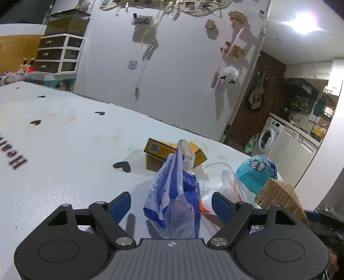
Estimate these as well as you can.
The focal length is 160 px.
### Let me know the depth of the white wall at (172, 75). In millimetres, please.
The camera is 862 mm from the white wall at (172, 75).

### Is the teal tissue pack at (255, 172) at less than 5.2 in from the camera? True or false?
false

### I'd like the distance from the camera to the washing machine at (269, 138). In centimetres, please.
That's 224.8 cm.

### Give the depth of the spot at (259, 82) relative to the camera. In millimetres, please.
Maybe 2442 mm.

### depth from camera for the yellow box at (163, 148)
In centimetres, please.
It's roughly 24.3 cm from the lens.

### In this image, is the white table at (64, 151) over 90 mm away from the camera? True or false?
true

